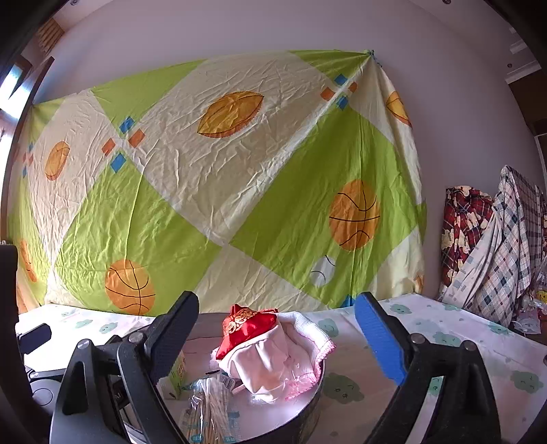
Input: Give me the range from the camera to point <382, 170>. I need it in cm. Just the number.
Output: 46.5
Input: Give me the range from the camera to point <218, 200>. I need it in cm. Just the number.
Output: 41.8
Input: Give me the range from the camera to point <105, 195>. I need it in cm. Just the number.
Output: 37.0
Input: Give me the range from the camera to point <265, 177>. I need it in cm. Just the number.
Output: 42.5
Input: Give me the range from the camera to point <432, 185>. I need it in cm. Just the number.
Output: 50.7
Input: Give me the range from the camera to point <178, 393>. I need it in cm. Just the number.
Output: 18.1
